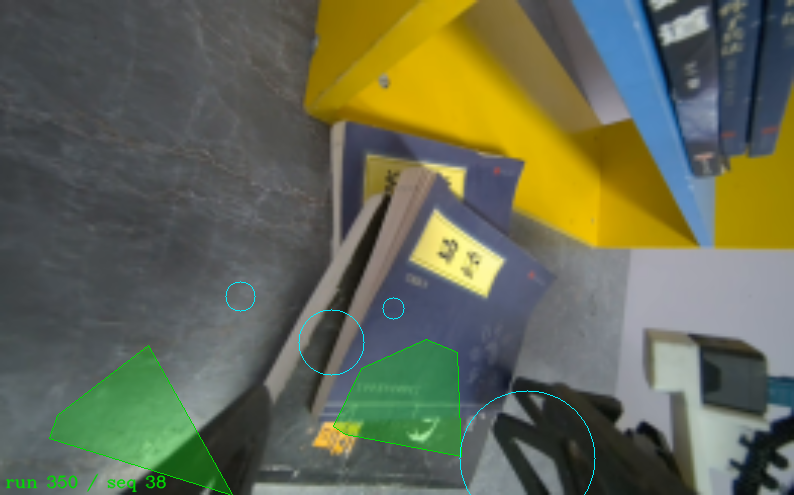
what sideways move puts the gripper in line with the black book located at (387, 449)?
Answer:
Left by 0.8 centimetres.
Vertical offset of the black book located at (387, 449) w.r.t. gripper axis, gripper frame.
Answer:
Down by 10.7 centimetres.
